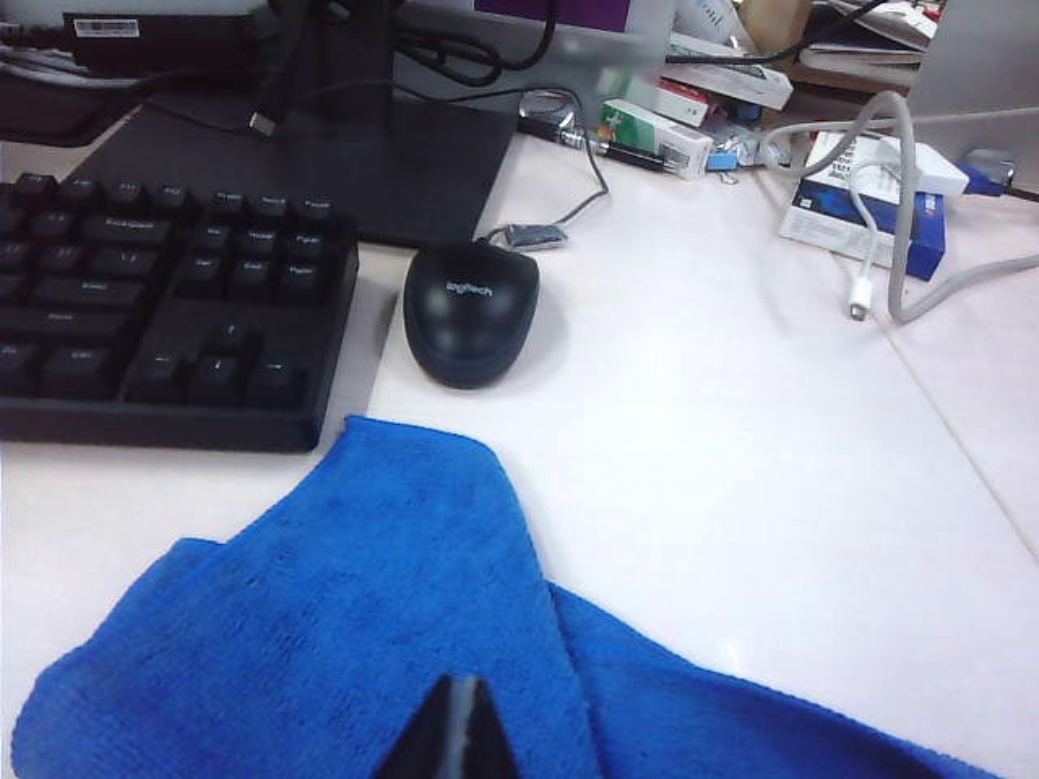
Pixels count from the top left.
- If a vertical crop line were drawn between the black mouse and the bright blue rag, which side, right or left, should you keep to retain the black mouse?
- right
- Is a leftward sweep from the image centre the one that risks meeting the bright blue rag?
- yes
- If a fog effect that thickens with distance were added to this image, which of the bright blue rag or the black mouse would look more washed out?
- the black mouse
- If arms enter from the left and right edges of the photo and the nearer arm always does the grasp, should the right arm take the black keyboard near (174, 317)?
- no
